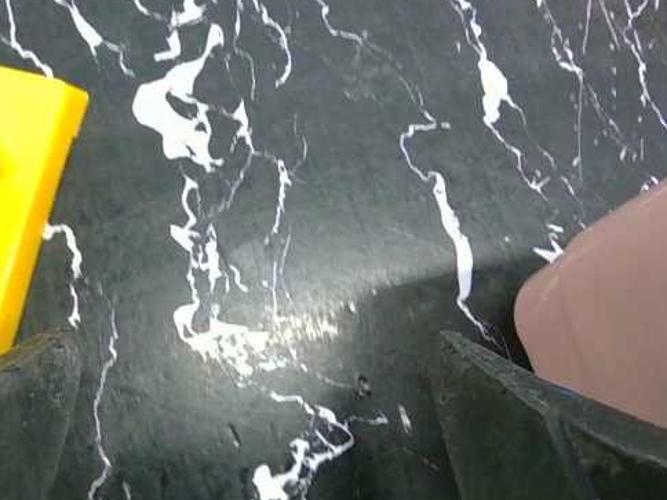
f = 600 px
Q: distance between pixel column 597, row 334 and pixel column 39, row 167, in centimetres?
17.0 centimetres.
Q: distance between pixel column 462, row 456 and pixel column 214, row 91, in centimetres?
15.1 centimetres.
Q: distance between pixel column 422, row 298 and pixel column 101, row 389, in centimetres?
11.2 centimetres.
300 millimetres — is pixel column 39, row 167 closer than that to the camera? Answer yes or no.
Yes.
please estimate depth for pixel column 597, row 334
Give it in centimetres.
16.6 centimetres.
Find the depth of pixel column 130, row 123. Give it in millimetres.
206 millimetres.
